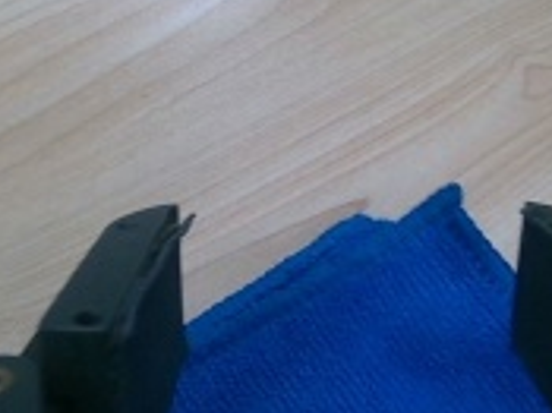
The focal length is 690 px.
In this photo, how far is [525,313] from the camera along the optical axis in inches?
4.09

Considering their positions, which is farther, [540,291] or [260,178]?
[260,178]

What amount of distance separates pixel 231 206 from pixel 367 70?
0.062 m

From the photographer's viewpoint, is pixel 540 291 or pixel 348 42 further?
pixel 348 42

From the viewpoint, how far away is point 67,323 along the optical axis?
7.2 centimetres

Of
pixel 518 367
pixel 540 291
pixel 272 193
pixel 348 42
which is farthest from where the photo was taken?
pixel 348 42

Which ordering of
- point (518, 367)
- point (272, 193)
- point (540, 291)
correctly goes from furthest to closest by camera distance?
point (272, 193), point (518, 367), point (540, 291)

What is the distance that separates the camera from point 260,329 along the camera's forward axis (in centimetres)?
15.3

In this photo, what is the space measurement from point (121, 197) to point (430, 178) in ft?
0.264

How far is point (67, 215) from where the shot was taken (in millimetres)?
166

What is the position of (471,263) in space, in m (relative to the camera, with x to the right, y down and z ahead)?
(0.047, 0.014, 0.166)

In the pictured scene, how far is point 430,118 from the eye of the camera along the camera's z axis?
0.193 metres

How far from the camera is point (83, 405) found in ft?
0.234

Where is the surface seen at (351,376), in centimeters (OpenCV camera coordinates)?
(1.7, 3.7, 14.9)

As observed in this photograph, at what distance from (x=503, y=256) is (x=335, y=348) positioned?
0.049 meters

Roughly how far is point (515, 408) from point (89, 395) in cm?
10.9

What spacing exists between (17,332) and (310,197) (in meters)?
0.077

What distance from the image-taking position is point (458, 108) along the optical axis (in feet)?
0.642

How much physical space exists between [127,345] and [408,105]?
0.140 metres

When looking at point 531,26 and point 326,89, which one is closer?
point 326,89

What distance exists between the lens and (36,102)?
18.3cm

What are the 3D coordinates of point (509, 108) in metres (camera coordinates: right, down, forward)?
(0.067, -0.028, 0.198)

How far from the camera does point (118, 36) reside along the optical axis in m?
0.198
